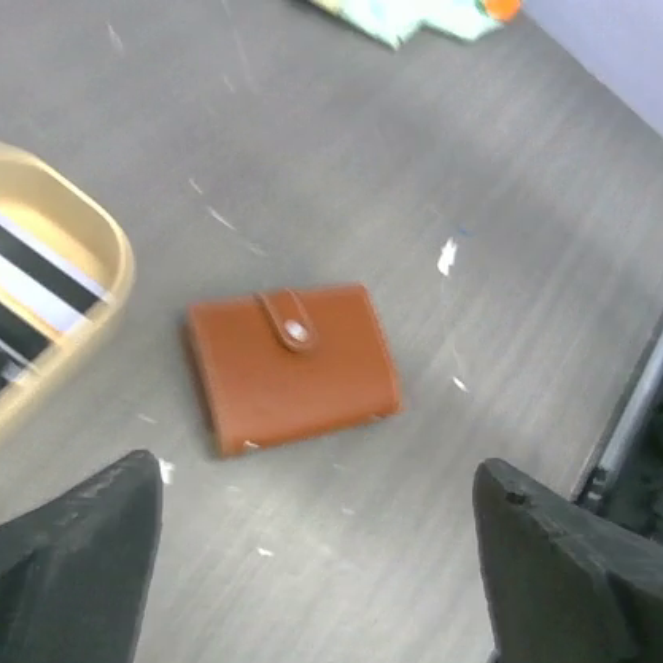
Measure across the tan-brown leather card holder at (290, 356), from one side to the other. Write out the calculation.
Actual size: about 7.8 cm
Edges: (276, 291), (310, 435)
Size in the image = sqrt((310 - 276)^2 + (435 - 291)^2) = 148 px
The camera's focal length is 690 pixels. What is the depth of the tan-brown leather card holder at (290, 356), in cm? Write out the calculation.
Distance from the camera = focal length * actual size / size in the image = 690 * 7.8 / 148 = 36.4 cm
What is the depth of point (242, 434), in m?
0.330
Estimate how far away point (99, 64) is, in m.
0.399
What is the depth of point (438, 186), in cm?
46.2
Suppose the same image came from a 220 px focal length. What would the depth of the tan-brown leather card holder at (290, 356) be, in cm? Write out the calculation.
Distance from the camera = focal length * actual size / size in the image = 220 * 7.8 / 148 = 11.6 cm
